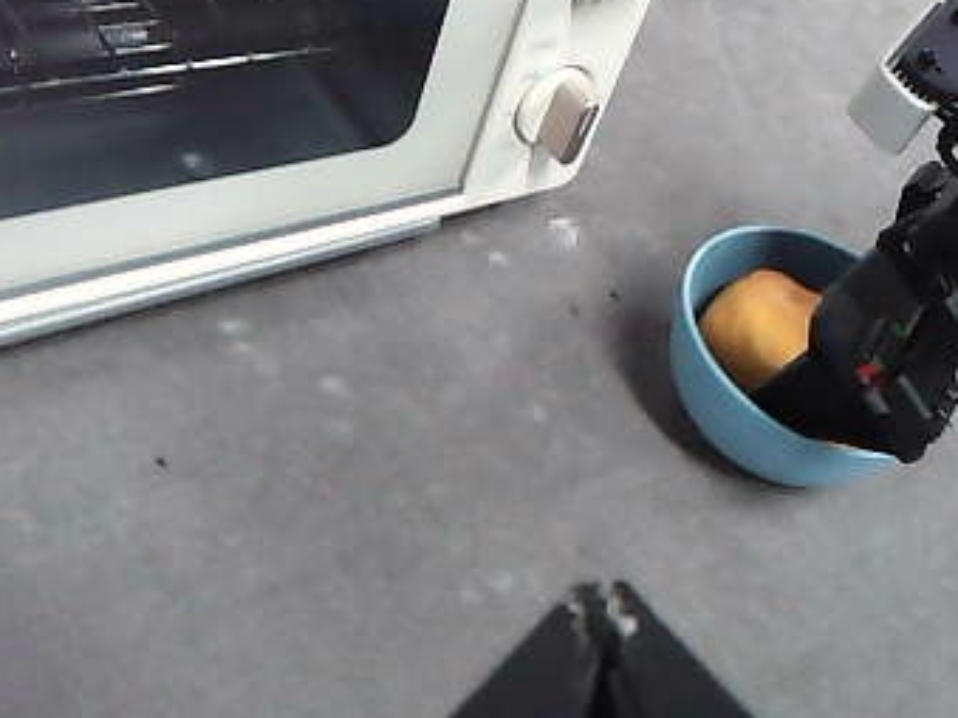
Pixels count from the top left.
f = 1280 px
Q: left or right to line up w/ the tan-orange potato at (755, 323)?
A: right
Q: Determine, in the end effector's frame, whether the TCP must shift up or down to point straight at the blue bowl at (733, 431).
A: down
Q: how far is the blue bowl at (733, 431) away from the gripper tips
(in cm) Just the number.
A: 37.8
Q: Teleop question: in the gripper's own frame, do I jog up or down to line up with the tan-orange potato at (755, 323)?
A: down
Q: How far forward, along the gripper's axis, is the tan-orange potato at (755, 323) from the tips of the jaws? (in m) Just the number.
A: 0.378
